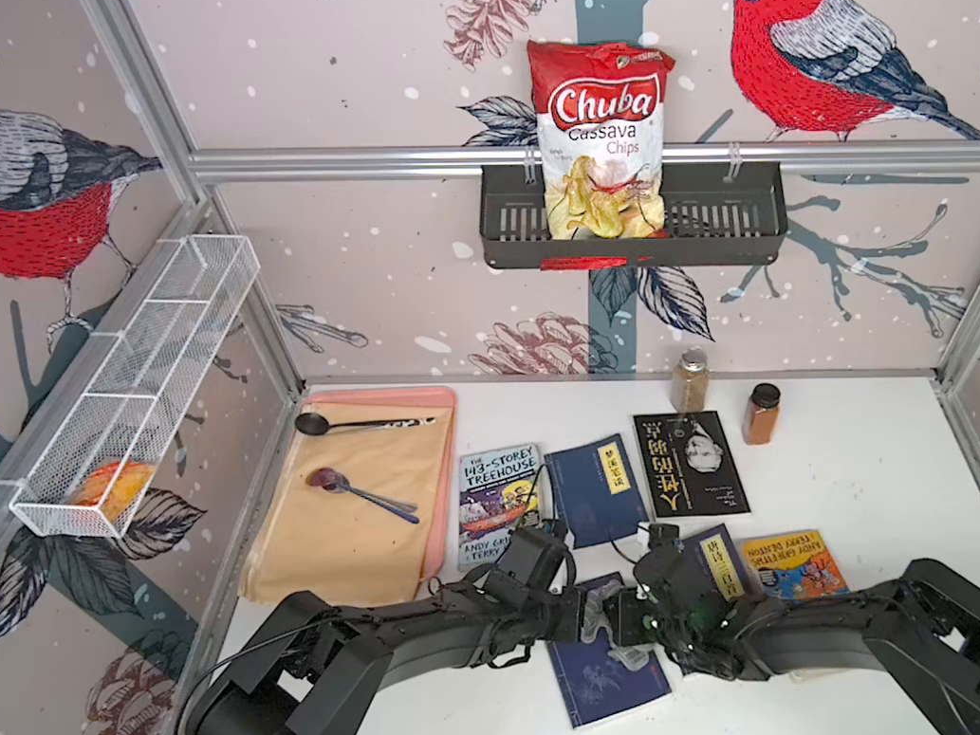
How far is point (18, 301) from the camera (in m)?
0.698
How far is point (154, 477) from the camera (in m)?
0.708
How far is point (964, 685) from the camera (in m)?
0.479
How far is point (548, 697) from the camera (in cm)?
87.8
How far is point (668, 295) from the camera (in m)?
1.177
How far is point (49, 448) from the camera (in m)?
0.674
